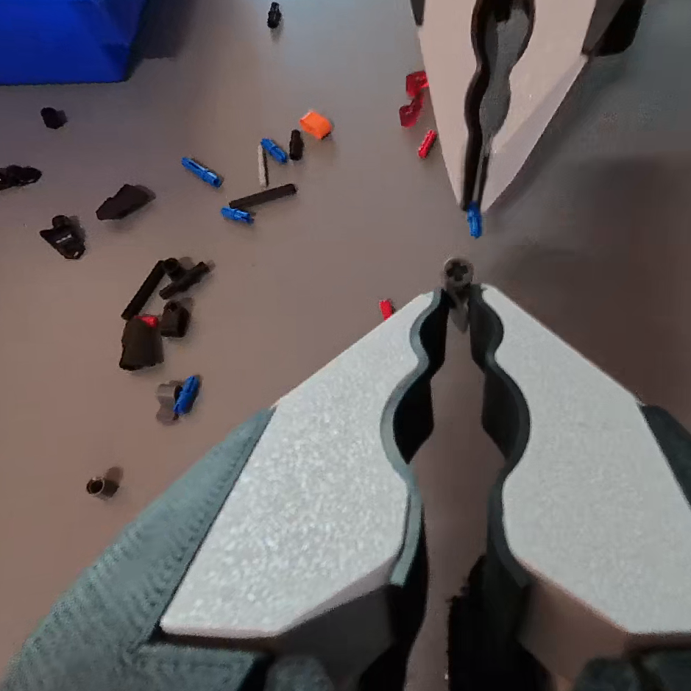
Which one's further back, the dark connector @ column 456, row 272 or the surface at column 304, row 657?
The dark connector @ column 456, row 272
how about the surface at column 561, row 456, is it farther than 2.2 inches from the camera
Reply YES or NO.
YES
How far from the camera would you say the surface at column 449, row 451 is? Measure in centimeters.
22.7 centimeters
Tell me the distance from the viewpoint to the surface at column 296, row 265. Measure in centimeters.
28.1 centimeters
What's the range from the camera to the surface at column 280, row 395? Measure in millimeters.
255 millimeters
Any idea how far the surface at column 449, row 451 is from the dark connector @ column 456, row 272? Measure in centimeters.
10.4 centimeters
